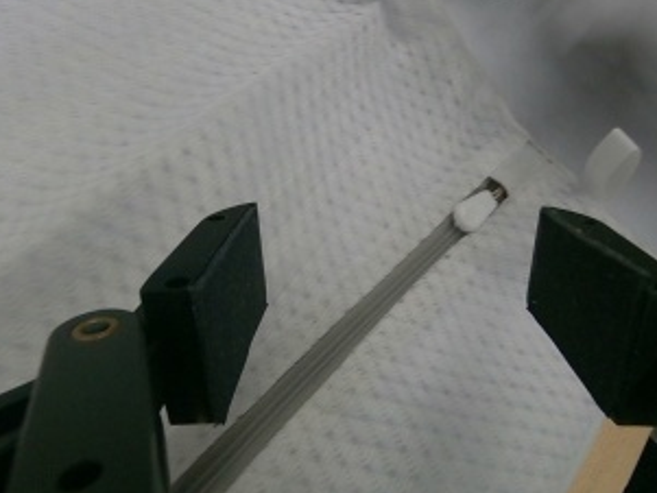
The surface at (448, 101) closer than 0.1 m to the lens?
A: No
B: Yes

A

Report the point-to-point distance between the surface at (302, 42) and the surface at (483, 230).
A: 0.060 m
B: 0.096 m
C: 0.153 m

B

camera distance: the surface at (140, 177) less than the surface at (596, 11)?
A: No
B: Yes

B

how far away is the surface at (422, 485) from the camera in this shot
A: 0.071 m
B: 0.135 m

B

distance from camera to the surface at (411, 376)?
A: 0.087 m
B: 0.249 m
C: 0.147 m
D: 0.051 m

C

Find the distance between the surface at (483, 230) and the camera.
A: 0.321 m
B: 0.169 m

B

